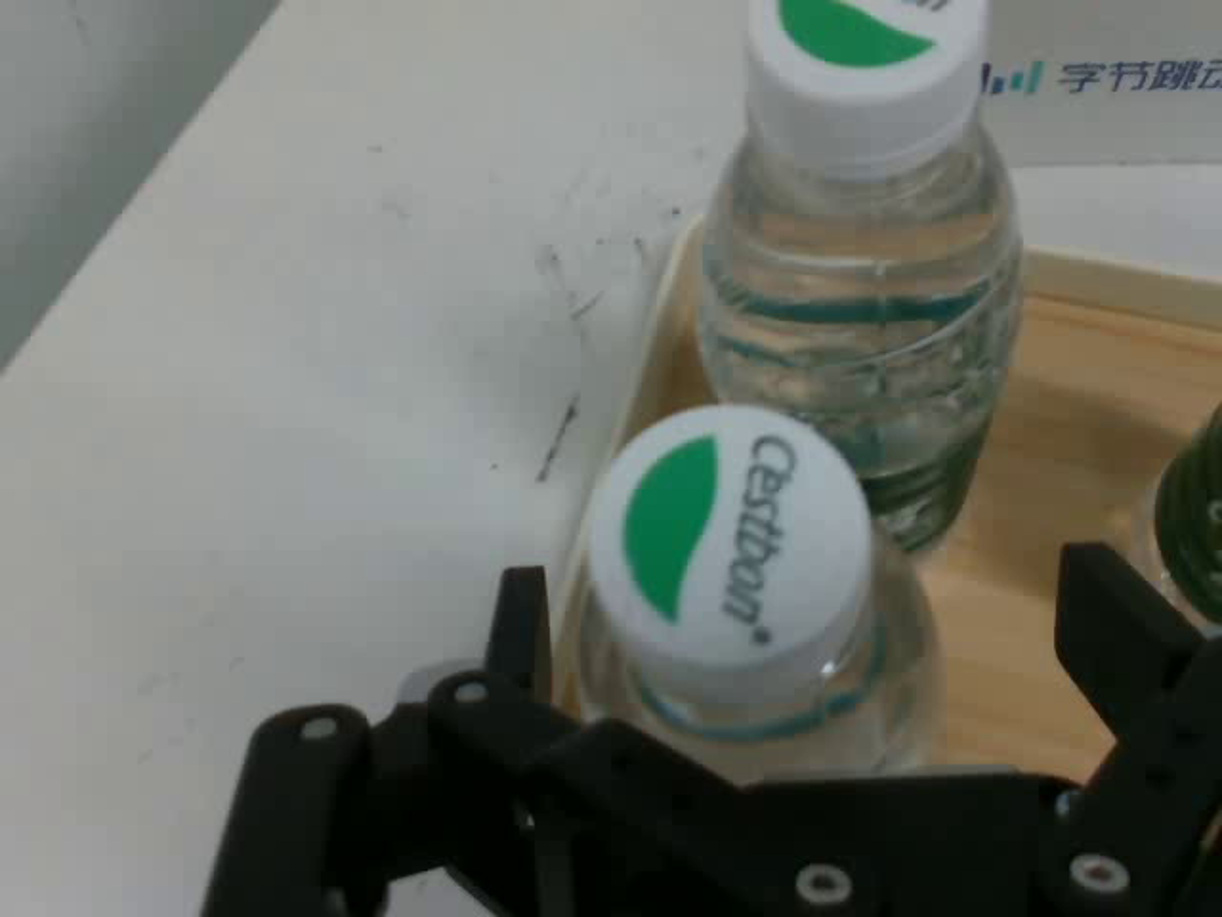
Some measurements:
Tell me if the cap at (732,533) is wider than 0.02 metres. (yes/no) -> yes
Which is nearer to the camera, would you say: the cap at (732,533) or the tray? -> the cap
